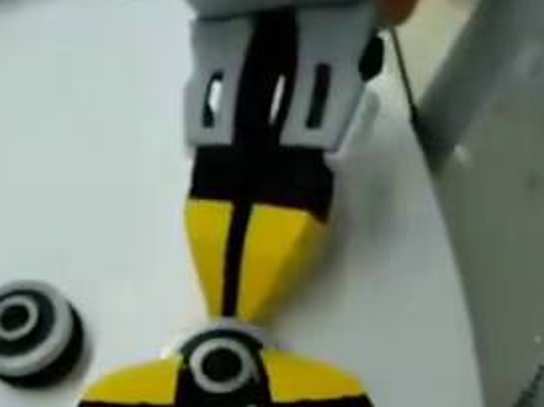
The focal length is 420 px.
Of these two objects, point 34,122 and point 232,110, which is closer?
point 232,110

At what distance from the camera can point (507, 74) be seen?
226 millimetres

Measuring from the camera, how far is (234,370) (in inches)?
4.75

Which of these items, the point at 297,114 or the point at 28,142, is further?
the point at 28,142

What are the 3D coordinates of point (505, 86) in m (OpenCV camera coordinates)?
(0.148, -0.068, 0.229)

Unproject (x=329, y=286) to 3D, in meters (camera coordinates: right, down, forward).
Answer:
(0.025, 0.035, 0.175)

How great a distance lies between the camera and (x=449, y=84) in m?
0.266

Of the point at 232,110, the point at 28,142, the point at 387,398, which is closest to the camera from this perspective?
the point at 387,398

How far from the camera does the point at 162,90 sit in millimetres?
305

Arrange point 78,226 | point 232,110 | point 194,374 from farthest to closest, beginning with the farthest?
point 78,226, point 232,110, point 194,374

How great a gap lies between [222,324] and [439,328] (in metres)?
0.088

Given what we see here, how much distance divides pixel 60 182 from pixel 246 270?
0.447 feet

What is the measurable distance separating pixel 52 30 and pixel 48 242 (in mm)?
378

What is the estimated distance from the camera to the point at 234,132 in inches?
6.25

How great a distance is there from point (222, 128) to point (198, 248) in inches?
1.84

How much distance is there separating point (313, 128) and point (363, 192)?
3.25 inches

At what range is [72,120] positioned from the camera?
0.270 m

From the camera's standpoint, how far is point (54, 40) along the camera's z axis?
408 millimetres

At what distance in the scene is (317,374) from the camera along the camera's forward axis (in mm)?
100

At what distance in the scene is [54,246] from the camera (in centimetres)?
18.1

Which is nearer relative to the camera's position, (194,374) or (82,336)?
(194,374)

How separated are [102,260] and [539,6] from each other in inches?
10.83

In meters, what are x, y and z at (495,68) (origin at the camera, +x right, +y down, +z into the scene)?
(0.146, -0.081, 0.235)
